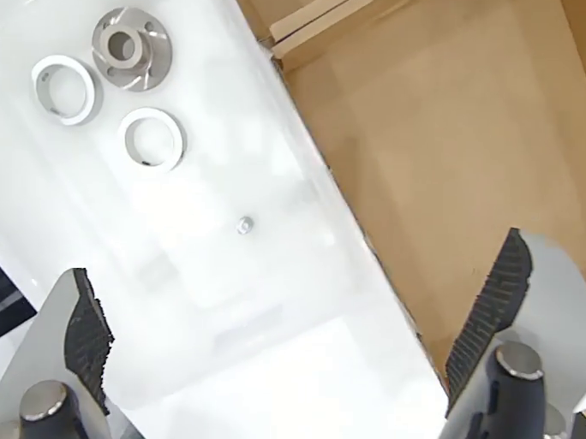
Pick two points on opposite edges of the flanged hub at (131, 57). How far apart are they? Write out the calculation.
True size ≈ 5.6 cm
Edge pixels: (131, 7), (131, 91)
Apparent size = 91 - 7 = 84 px
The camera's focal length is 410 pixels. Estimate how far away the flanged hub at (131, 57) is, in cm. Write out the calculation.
Distance = focal length · true size / apparent size = 410 · 5.6 / 84 = 27.3 cm
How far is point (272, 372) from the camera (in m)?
0.387
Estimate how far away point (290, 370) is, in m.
0.386
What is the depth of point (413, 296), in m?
0.354
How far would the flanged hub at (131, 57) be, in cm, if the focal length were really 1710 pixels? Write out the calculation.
Distance = focal length · true size / apparent size = 1710 · 5.6 / 84 = 114.0 cm
